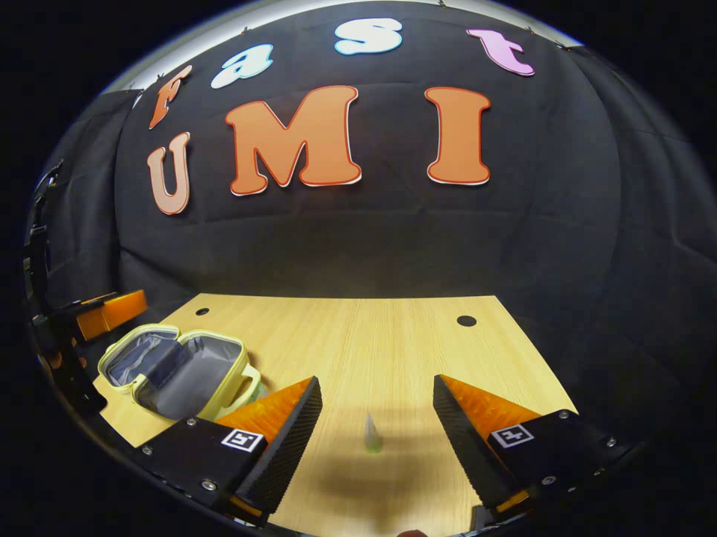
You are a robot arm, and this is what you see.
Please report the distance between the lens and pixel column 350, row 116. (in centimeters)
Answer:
45.7 cm
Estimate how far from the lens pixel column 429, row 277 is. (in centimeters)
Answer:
66.0 cm
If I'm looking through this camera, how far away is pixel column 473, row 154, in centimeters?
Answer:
47.5 cm
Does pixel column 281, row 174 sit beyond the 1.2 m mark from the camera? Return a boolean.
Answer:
False
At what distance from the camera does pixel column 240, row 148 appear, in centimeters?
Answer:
50.2 cm
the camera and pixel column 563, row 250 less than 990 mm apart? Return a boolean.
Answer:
True
